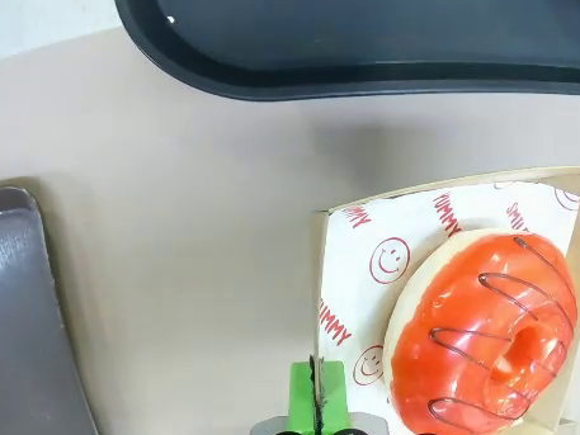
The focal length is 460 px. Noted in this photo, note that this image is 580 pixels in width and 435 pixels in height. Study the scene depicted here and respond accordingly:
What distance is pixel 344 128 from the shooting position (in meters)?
0.321

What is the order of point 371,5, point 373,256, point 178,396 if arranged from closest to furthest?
point 373,256 < point 371,5 < point 178,396

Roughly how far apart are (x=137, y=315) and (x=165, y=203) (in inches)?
3.58

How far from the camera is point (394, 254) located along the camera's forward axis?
0.150 meters

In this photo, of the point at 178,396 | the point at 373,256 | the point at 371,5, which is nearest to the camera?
the point at 373,256

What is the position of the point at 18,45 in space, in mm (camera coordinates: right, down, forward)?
(-222, -142, 312)

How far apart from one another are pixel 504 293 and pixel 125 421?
1.117ft

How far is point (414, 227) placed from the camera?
149 millimetres

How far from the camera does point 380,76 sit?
1.024ft

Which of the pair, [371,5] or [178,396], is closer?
[371,5]

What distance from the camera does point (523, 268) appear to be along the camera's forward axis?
0.474ft

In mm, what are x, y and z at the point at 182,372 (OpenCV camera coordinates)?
(-88, 122, 348)

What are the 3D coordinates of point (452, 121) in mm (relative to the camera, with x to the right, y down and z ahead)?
(118, -72, 319)

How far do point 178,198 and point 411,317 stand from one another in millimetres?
223

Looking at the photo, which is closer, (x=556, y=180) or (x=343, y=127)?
(x=556, y=180)

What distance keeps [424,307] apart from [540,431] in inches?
4.81

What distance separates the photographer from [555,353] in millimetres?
149

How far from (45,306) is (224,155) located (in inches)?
7.62

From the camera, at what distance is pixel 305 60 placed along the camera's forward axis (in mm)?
311

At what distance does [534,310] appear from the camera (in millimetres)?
144

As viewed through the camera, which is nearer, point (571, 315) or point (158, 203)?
point (571, 315)

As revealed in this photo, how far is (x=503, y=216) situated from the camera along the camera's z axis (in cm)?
15.9

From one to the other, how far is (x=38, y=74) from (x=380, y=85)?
10.33 inches
